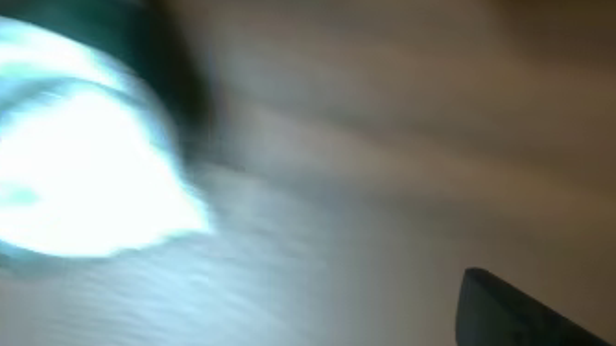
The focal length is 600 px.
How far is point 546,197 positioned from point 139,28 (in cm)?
11.1

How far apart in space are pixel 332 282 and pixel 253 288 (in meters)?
0.02

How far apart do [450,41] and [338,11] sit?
27 millimetres

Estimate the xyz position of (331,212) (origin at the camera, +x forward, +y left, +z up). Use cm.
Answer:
(16.6, -0.5, -1.0)

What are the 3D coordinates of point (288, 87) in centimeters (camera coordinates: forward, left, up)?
(15.0, 0.5, 2.2)

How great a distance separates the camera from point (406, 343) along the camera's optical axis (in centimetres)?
18.5

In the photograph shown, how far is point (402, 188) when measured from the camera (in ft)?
0.54

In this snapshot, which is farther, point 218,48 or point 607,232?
point 607,232

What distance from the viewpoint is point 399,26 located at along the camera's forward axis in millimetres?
144

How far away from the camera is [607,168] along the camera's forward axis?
16.1 centimetres

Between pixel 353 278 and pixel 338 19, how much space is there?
74mm

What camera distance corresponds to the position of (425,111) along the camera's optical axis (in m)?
0.15

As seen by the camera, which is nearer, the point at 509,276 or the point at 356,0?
the point at 356,0

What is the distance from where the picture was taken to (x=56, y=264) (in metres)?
0.17

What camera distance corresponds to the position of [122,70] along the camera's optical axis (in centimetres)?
12.8

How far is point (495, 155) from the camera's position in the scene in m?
0.16

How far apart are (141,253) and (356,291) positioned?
2.46 inches

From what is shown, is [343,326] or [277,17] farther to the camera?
[343,326]

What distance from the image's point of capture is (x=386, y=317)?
18.1 centimetres

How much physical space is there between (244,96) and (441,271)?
73mm

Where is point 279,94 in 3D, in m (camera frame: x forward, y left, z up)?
(0.151, 0.007, 0.020)
